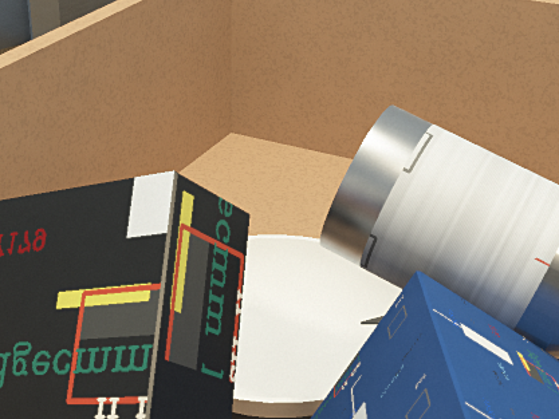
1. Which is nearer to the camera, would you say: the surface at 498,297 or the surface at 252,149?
The surface at 498,297
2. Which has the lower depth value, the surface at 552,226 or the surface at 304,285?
The surface at 552,226
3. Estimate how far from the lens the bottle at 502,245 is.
31.8 cm
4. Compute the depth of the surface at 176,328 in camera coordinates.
29.2 cm
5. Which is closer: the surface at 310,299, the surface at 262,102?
The surface at 310,299
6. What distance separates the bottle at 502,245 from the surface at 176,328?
10.1 cm
